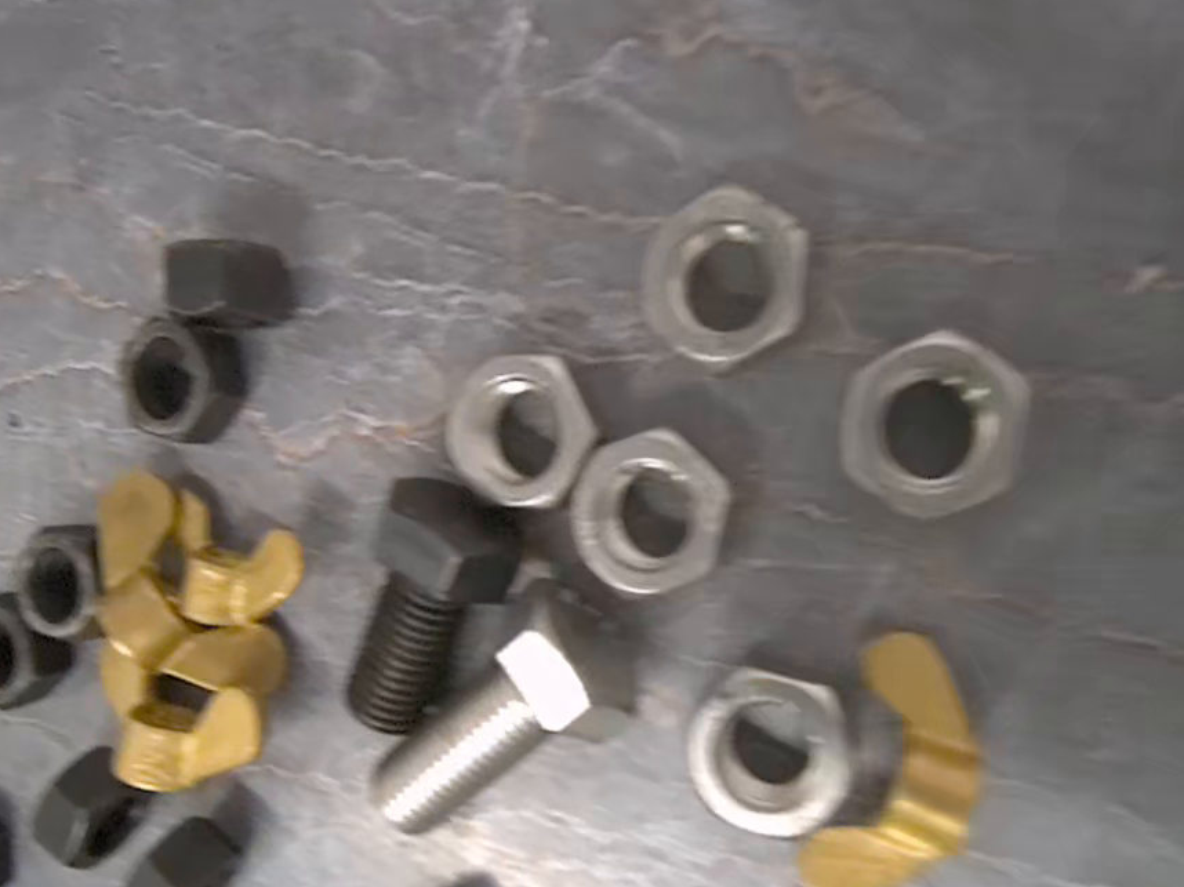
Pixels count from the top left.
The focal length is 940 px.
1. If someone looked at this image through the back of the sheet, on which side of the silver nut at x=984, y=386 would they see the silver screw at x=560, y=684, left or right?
right
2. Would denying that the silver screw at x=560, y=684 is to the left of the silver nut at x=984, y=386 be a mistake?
yes
